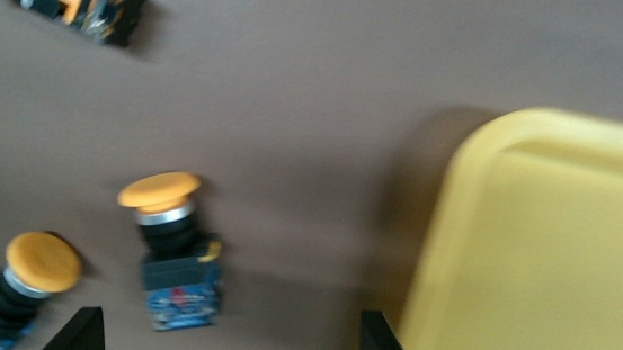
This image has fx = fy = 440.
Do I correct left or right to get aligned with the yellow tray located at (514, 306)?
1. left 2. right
2

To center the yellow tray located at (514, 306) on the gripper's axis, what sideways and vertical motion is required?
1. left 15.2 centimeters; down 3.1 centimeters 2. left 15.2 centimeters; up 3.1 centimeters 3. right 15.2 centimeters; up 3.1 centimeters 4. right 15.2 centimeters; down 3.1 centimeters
4

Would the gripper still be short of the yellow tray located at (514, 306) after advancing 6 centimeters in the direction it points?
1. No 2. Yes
2

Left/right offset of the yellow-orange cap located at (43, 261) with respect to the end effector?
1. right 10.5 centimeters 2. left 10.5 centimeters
2

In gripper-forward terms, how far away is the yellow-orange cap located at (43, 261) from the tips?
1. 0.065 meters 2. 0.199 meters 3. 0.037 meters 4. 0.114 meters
1

